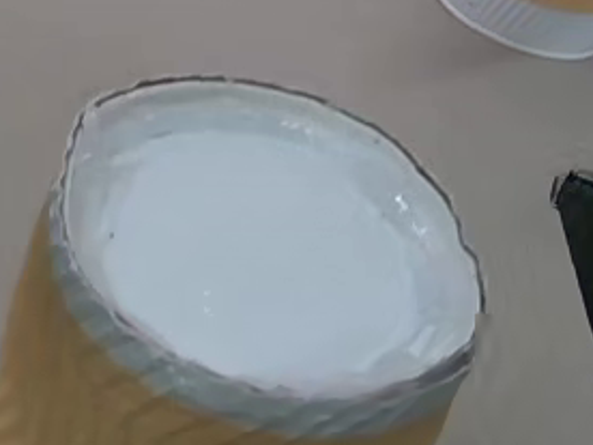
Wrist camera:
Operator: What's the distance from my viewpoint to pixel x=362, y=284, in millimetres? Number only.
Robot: 102
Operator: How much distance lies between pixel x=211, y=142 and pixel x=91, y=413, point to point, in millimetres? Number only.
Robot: 39
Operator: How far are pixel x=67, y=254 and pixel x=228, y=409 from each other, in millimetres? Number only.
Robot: 23
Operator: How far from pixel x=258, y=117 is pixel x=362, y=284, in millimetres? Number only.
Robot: 31
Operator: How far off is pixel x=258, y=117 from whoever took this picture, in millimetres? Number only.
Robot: 119
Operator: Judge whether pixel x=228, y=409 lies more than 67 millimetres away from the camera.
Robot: yes
